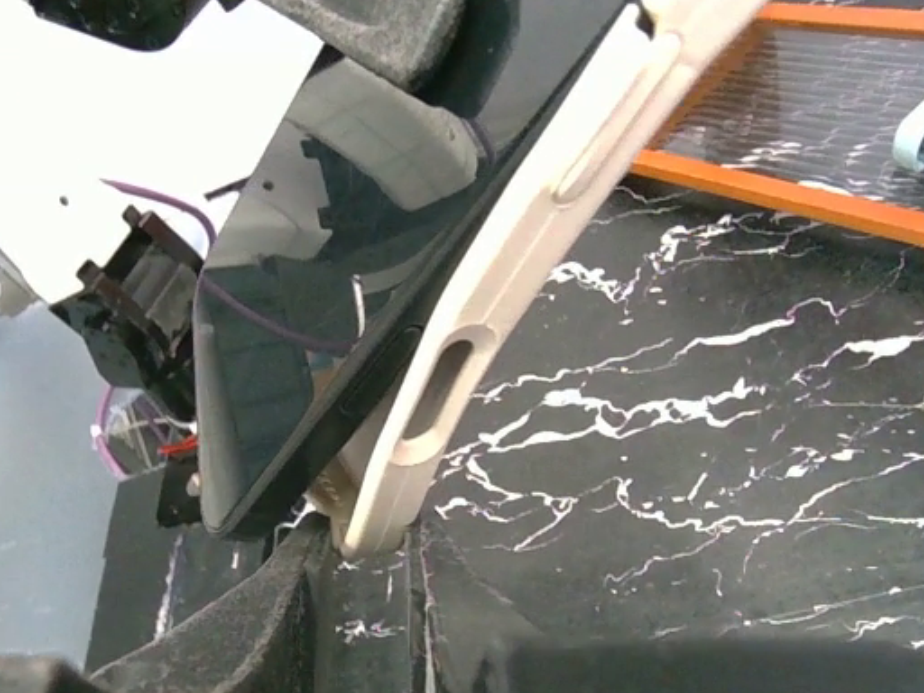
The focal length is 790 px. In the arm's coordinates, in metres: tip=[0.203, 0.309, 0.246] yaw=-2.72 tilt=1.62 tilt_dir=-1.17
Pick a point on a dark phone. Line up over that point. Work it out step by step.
Dark phone: pixel (379, 175)
Going straight down, the gripper lands at: (369, 524)
Error right in the image ≈ 0.028 m
Error up in the image ≈ 0.008 m
Image right, in the arm's axes = (cos(yaw), sin(yaw)) = (cos(-2.72), sin(-2.72)) = (-0.912, -0.409)
Image up, in the arm's axes = (-sin(yaw), cos(yaw)) = (0.409, -0.912)
Move = error right × image right + error up × image up = 0.028 × (-0.912, -0.409) + 0.008 × (0.409, -0.912) = (-0.022, -0.019) m
New position = tip + move = (0.203, 0.309) + (-0.022, -0.019) = (0.181, 0.290) m
Length of the move = √((-0.022)² + (-0.019)²) = 0.029 m
Lined up already (within 0.02 m)? 0.029 ≥ 0.02, so no
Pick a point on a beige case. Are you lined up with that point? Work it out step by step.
Beige case: pixel (641, 73)
Going straight down, the gripper lands at: (369, 524)
Error right in the image ≈ 0.060 m
Error up in the image ≈ -0.016 m, after correcting for the viewing angle (in raw pixels, the point is above the landing spot)
Image right, in the arm's axes = (cos(yaw), sin(yaw)) = (cos(-2.72), sin(-2.72)) = (-0.912, -0.409)
Image up, in the arm's axes = (-sin(yaw), cos(yaw)) = (0.409, -0.912)
Move = error right × image right + error up × image up = 0.060 × (-0.912, -0.409) + (-0.016) × (0.409, -0.912) = (-0.061, -0.010) m
New position = tip + move = (0.203, 0.309) + (-0.061, -0.010) = (0.142, 0.299) m
Length of the move = √((-0.061)² + (-0.010)²) = 0.062 m
Lined up (within 0.02 m)? 0.062 ≥ 0.02, so no
